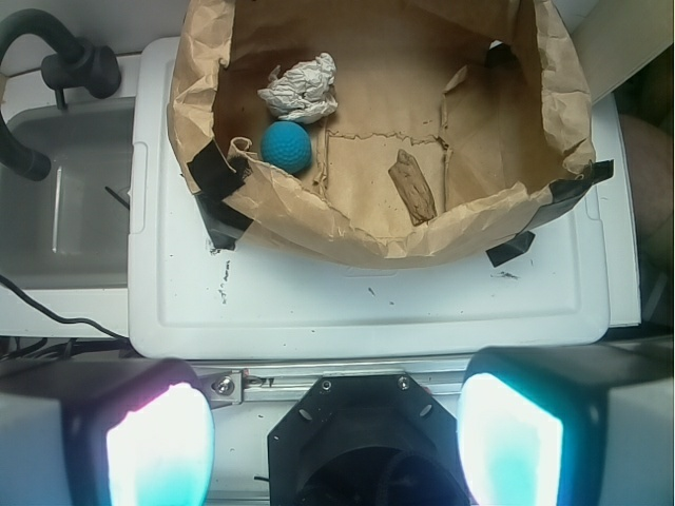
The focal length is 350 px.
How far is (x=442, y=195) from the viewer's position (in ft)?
0.961

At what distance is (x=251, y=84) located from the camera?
30.0 cm

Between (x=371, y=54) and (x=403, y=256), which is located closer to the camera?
(x=403, y=256)

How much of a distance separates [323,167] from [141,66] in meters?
0.201

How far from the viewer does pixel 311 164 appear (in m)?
0.294

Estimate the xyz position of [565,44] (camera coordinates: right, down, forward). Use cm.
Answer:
(14.6, -12.8, 19.0)

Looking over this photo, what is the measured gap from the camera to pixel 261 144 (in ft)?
0.890

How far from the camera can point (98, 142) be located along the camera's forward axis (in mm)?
340

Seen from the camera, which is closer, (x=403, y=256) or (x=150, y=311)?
(x=403, y=256)

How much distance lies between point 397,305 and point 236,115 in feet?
0.691

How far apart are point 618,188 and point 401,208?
0.206 m

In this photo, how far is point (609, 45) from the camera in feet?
0.851

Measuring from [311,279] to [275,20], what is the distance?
0.210 metres

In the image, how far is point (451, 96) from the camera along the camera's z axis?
296 millimetres

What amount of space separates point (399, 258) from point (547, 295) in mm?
182

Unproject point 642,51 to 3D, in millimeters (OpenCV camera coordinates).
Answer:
(247, -158, 228)

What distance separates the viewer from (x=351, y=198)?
29.3 centimetres

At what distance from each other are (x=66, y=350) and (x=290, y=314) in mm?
215

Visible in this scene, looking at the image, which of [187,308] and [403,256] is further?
[187,308]

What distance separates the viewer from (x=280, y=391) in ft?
0.925

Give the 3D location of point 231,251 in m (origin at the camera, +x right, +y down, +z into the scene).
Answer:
(-0.075, -0.006, 0.293)
